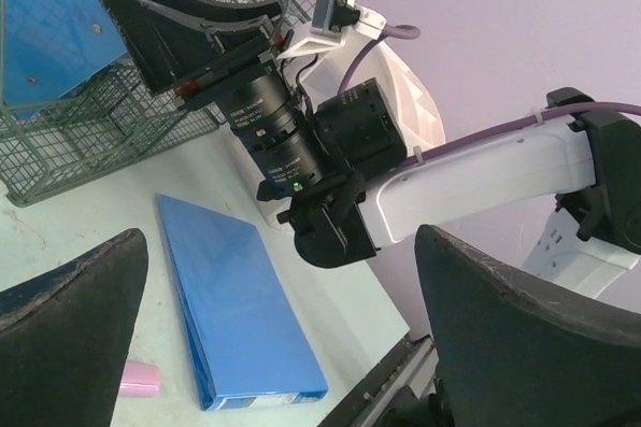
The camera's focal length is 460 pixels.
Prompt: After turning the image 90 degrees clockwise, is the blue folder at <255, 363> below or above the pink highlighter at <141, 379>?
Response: Below

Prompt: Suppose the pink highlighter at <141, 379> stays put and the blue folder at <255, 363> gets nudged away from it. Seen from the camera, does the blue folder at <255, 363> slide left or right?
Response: Right

